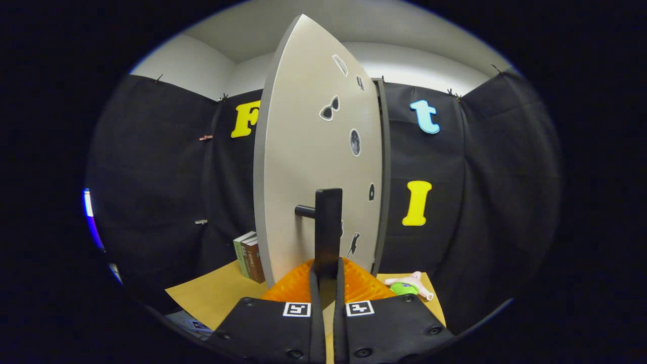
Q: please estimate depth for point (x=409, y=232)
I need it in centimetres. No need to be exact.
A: about 31 cm
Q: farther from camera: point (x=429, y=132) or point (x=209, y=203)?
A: point (x=209, y=203)
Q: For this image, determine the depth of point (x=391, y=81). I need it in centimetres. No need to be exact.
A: about 28 cm
